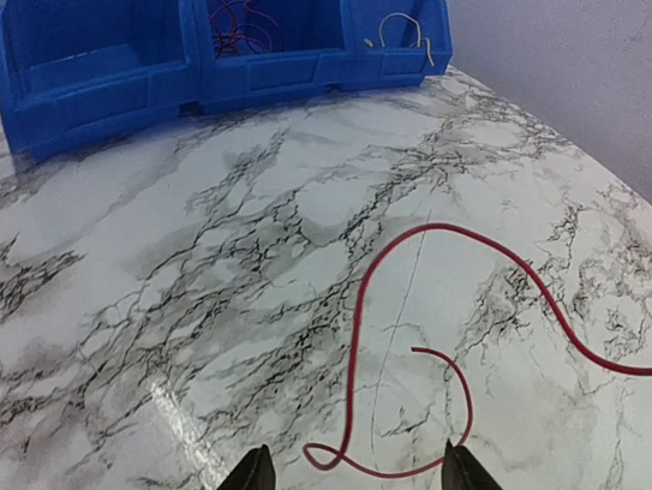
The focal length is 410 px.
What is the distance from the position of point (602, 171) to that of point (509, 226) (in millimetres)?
256

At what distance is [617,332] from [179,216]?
32.3 centimetres

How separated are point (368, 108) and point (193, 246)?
9.62 inches

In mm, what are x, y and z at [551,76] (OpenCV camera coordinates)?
(327, -252, 496)

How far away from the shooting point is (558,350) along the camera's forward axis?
225 millimetres

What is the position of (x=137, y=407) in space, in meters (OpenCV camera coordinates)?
(-0.087, 0.073, 0.162)

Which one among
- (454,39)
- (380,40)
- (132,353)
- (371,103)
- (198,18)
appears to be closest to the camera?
(132,353)

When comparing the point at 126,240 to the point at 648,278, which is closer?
the point at 126,240

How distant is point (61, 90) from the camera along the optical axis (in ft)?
0.746

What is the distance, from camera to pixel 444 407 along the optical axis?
7.42 inches

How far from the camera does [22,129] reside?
0.715 feet

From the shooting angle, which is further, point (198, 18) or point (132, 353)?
point (198, 18)

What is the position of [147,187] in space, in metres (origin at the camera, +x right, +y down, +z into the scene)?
(-0.124, -0.040, 0.261)

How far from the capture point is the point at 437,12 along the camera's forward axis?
1.353ft

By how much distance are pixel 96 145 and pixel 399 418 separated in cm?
29.1

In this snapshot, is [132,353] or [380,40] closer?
[132,353]

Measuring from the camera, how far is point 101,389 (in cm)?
16.4

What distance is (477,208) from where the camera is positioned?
310 millimetres

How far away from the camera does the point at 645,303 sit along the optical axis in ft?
0.898

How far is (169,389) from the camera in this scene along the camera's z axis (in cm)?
17.2

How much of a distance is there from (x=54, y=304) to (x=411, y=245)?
0.223m

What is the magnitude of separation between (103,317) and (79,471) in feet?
0.265

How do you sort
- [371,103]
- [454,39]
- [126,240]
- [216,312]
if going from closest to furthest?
[216,312] → [126,240] → [371,103] → [454,39]
